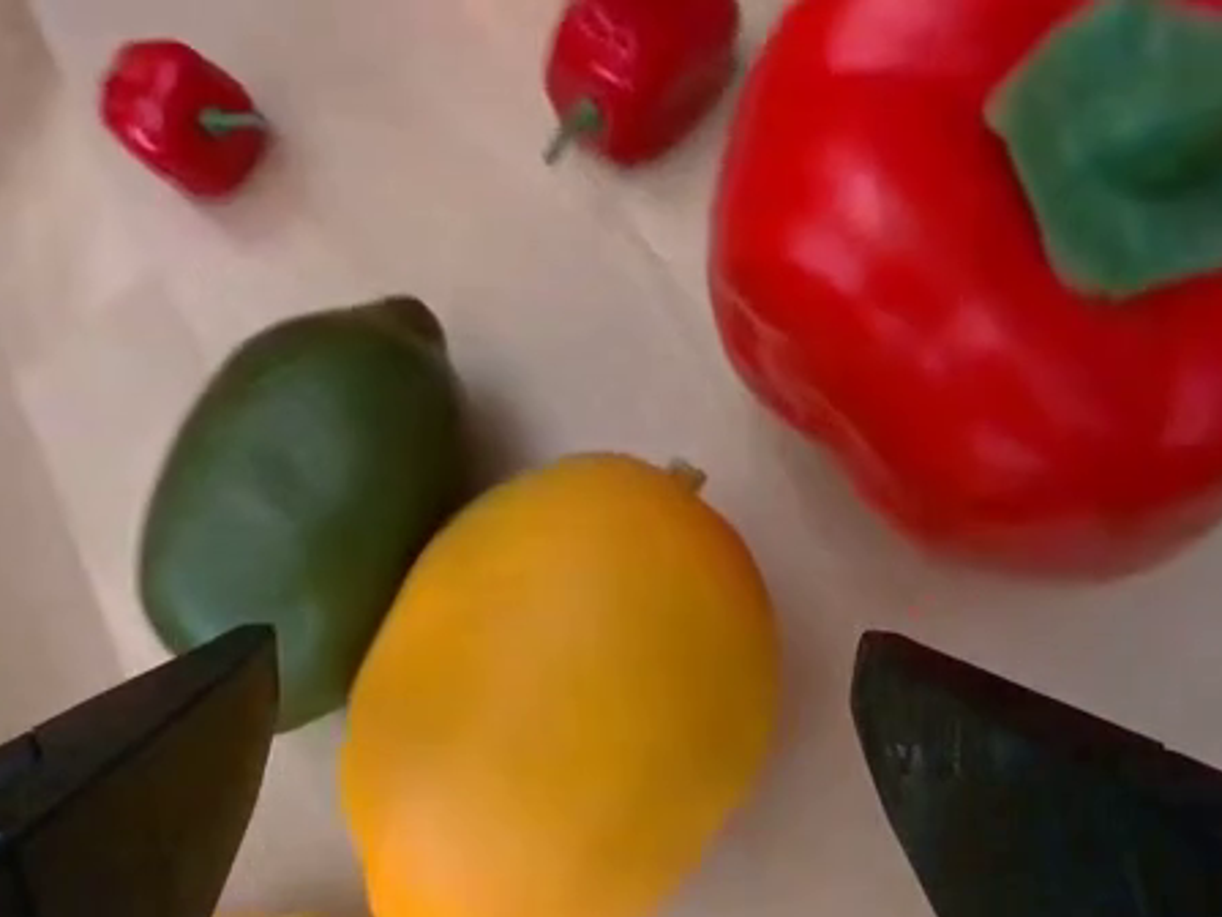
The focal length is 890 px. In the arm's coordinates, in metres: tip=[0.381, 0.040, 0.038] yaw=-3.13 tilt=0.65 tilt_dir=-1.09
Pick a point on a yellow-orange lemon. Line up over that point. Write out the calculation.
Yellow-orange lemon: at (560, 716)
Where the gripper would land: (572, 654)
Gap right in the image ≈ -0.001 m
Gap up in the image ≈ -0.008 m
Image right, in the arm's axes = (cos(yaw), sin(yaw)) = (cos(-3.13), sin(-3.13)) = (-1.000, -0.012)
Image up, in the arm's axes = (-sin(yaw), cos(yaw)) = (0.012, -1.000)
Move = gap right · image right + gap up · image up = -0.001 · (-1.000, -0.012) + (-0.008) · (0.012, -1.000) = (0.001, 0.008) m
New position = tip + move = (0.381, 0.040) + (0.001, 0.008) = (0.382, 0.048) m
Length of the move = √(0.001² + 0.008²) = 0.008 m
Lined up already (within 0.02 m)? 0.008 < 0.02, so yes
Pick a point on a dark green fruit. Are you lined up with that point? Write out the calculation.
Dark green fruit: at (301, 511)
Where the gripper would land: (572, 654)
Gap right in the image ≈ -0.045 m
Gap up in the image ≈ 0.023 m
Image right, in the arm's axes = (cos(yaw), sin(yaw)) = (cos(-3.13), sin(-3.13)) = (-1.000, -0.012)
Image up, in the arm's axes = (-sin(yaw), cos(yaw)) = (0.012, -1.000)
Move = gap right · image right + gap up · image up = -0.045 · (-1.000, -0.012) + 0.023 · (0.012, -1.000) = (0.045, -0.022) m
New position = tip + move = (0.381, 0.040) + (0.045, -0.022) = (0.426, 0.018) m
Length of the move = √(0.045² + (-0.022)²) = 0.050 m
Lined up (within 0.02 m)? 0.050 ≥ 0.02, so no
